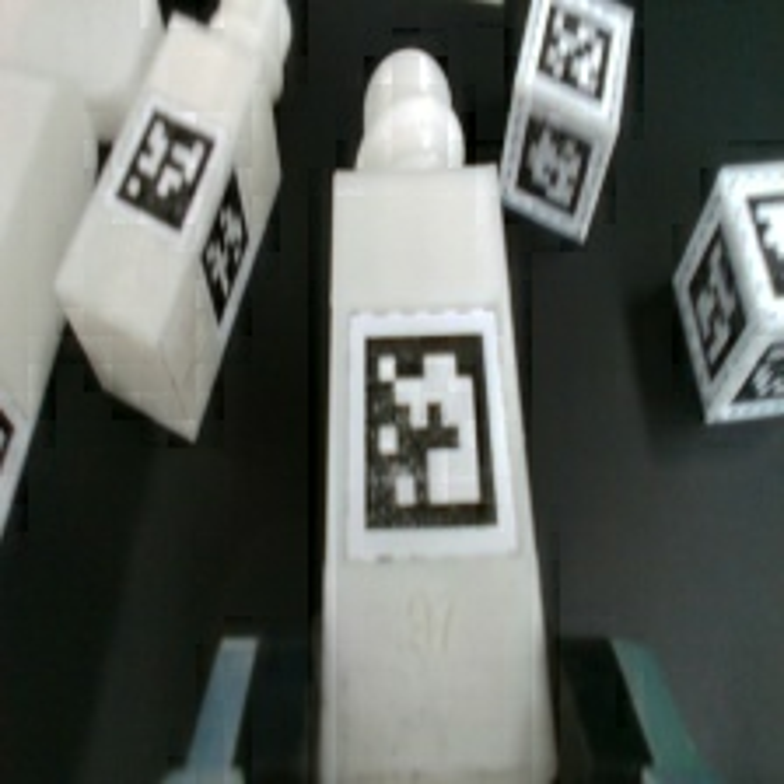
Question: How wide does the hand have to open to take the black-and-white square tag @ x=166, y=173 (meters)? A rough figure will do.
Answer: 0.02 m.

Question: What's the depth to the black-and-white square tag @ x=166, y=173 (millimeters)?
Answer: 150 mm.

